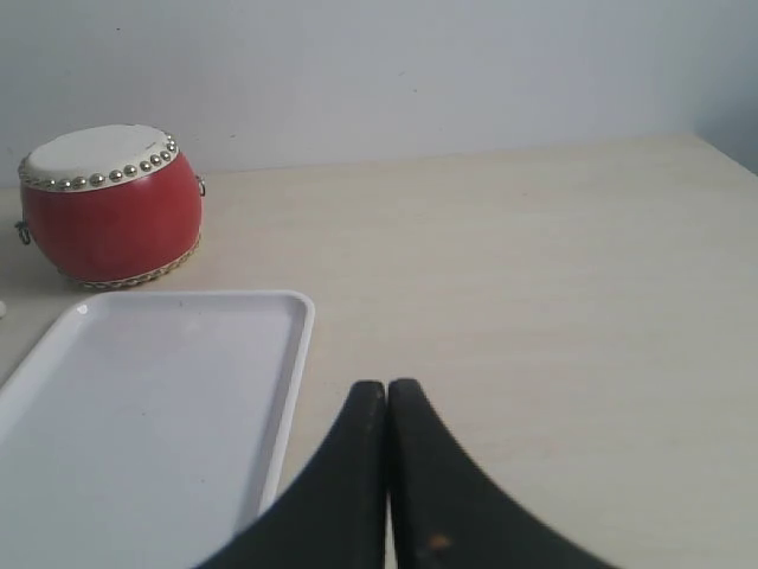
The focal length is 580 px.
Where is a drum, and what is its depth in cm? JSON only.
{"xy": [111, 192], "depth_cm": 44.6}
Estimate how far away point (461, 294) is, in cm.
45.6
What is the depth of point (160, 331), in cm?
44.0
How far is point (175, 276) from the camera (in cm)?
50.3
